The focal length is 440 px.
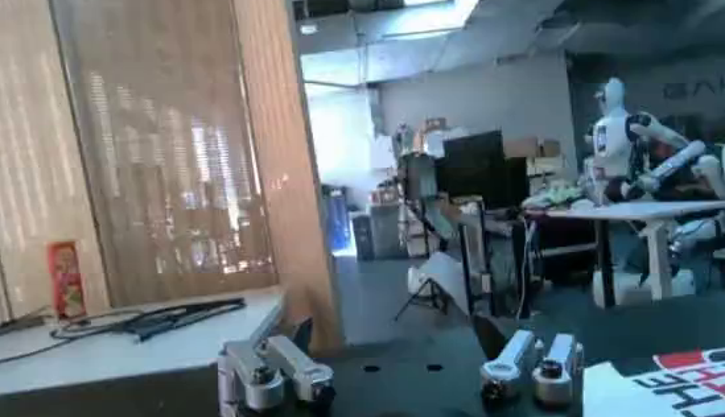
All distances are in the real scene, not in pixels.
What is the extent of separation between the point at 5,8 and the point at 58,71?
0.23m

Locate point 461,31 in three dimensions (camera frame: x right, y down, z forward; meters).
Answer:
(1.358, -2.424, 5.992)

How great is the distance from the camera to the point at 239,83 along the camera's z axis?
1374 mm

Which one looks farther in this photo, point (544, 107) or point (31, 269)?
point (544, 107)

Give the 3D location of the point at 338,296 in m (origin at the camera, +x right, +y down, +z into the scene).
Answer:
(-0.059, 0.222, 1.098)

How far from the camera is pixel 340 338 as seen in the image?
108.1 centimetres

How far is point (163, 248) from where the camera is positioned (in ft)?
4.46

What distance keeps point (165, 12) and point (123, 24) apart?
12.7cm

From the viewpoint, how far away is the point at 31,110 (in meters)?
1.31

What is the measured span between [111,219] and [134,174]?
15.1 centimetres

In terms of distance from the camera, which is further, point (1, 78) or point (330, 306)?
point (1, 78)

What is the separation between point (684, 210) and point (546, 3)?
477.9 cm

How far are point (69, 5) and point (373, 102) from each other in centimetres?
604.3

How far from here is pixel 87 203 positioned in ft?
4.27

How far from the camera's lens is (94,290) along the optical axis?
1332 mm

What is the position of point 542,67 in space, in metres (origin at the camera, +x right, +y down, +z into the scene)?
(3.013, -2.354, 7.271)

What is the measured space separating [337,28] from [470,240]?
3891 mm

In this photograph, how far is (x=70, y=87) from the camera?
1.29 meters

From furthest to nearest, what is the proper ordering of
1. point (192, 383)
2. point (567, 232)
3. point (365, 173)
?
1. point (365, 173)
2. point (567, 232)
3. point (192, 383)

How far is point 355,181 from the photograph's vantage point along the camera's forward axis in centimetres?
724.7

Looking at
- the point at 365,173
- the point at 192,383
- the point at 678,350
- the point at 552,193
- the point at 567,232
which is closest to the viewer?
the point at 678,350

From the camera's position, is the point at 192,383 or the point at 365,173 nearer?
the point at 192,383

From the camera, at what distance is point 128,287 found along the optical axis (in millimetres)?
1353
